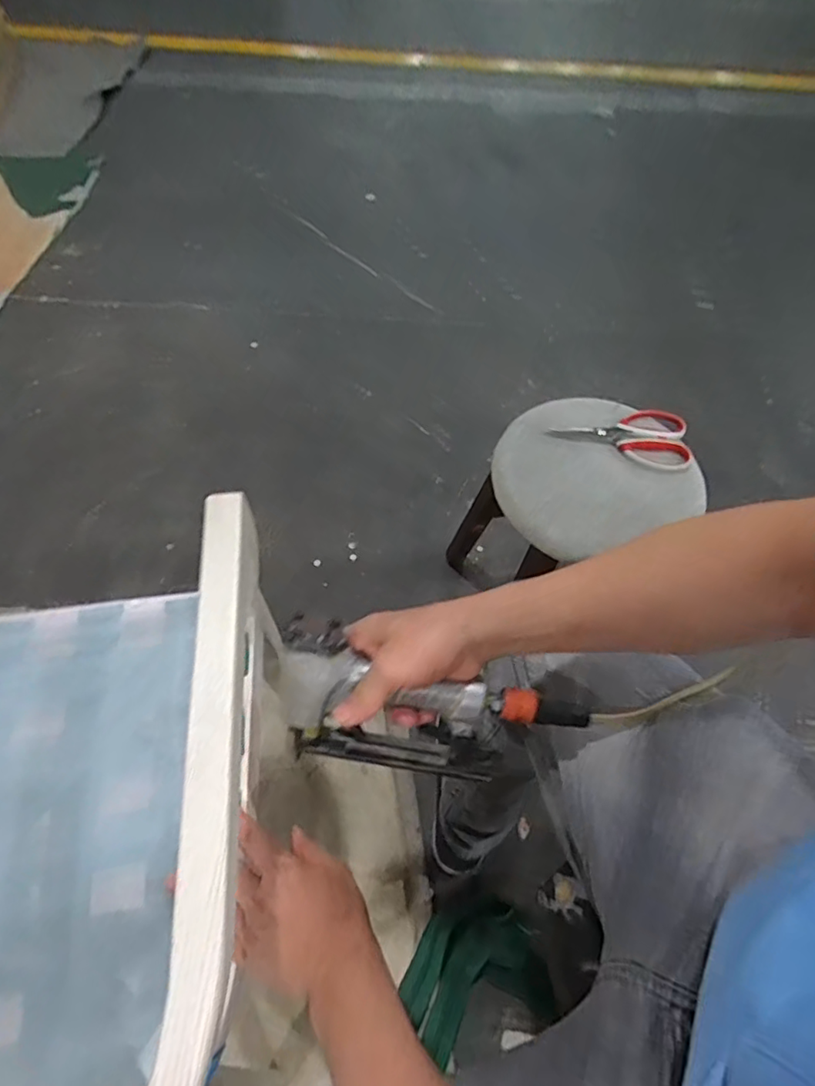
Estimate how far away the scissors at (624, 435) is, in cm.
76.7
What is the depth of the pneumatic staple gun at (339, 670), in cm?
47.4
